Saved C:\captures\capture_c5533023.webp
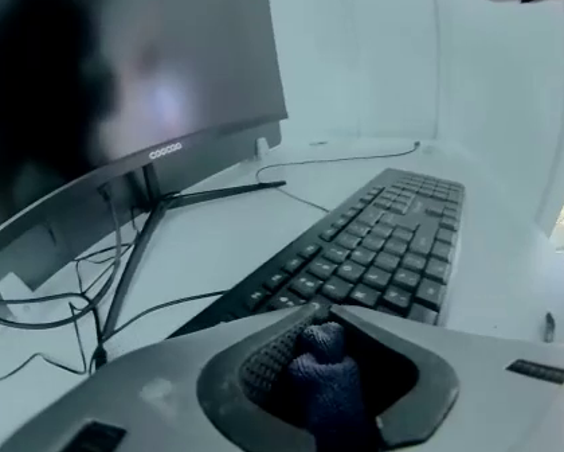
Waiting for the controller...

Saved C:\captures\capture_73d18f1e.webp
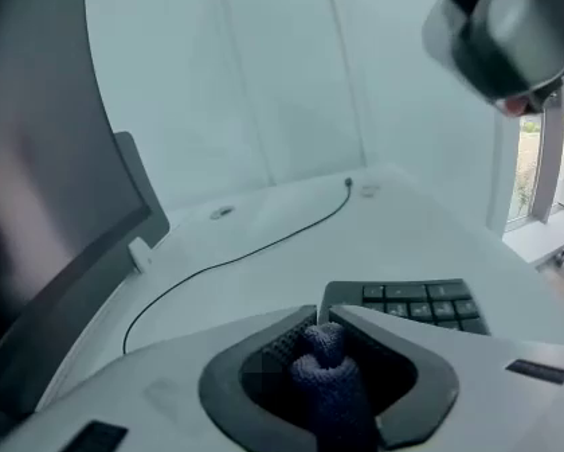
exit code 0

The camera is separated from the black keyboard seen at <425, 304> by 0.14 metres.
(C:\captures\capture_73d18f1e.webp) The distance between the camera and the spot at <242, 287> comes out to 0.26 metres.
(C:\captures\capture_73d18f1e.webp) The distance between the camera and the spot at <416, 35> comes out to 0.33 metres.
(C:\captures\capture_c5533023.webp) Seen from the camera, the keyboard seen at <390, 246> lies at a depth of 0.15 metres.
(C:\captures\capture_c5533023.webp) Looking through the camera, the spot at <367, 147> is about 0.53 metres away.
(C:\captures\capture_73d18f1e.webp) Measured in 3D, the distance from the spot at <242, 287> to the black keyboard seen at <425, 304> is 0.21 metres.
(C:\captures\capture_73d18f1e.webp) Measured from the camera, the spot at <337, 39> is 0.39 metres away.
